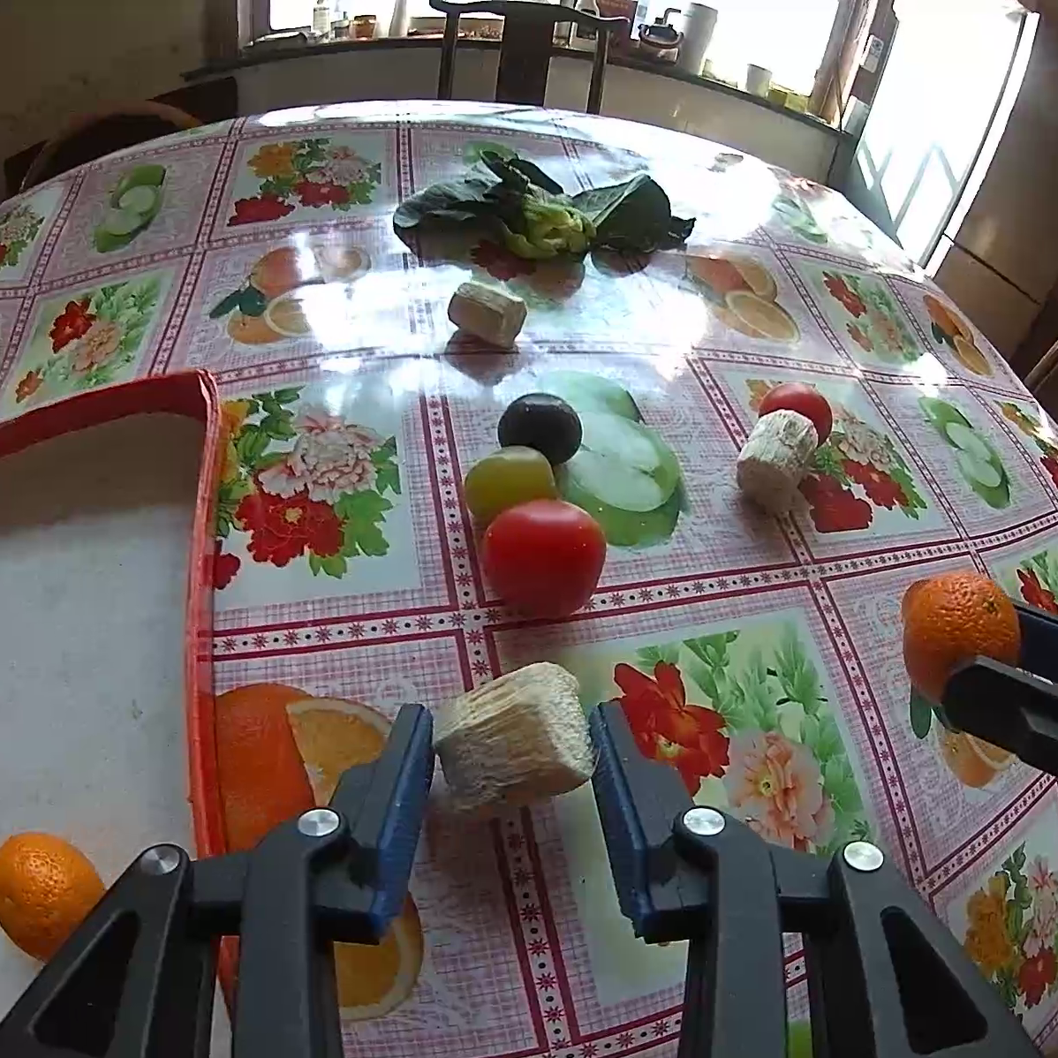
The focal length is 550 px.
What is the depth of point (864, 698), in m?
0.152
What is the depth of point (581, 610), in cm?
15.8
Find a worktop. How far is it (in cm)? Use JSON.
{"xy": [711, 584], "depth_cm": 16.8}
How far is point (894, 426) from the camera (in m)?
0.238
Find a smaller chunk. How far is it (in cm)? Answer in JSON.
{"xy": [487, 314], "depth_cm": 20.0}
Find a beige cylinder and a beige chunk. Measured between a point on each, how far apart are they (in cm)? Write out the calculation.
Beige cylinder: pixel (775, 469), depth ≈ 17.1 cm
Beige chunk: pixel (513, 751), depth ≈ 10.2 cm
Gap in the image plane ≈ 11.7 cm
Depth gap = 17.1 − 10.2 = 6.9 cm
Straight-line distance = √(gap in the image plane² + depth gap²) = √(11.7² + 6.9²) = 13.6 cm
